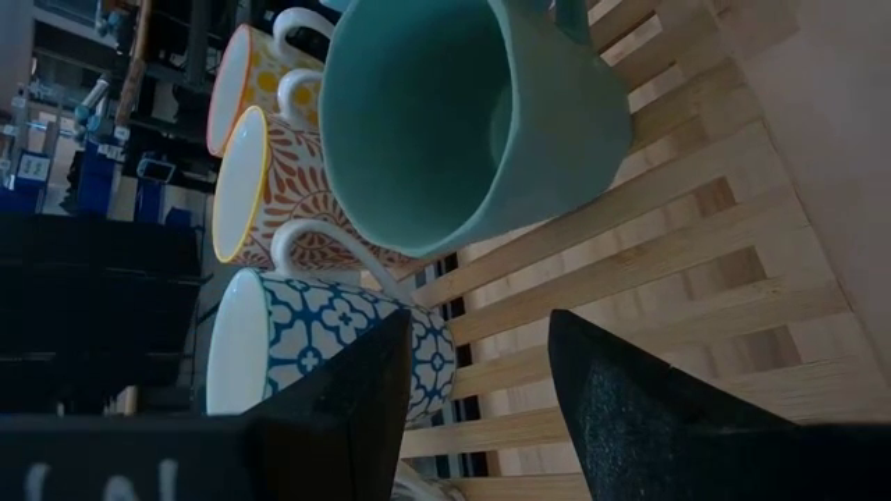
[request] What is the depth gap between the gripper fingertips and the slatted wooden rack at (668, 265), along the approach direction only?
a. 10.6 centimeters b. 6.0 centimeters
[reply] b
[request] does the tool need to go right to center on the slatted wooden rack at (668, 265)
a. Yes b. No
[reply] a
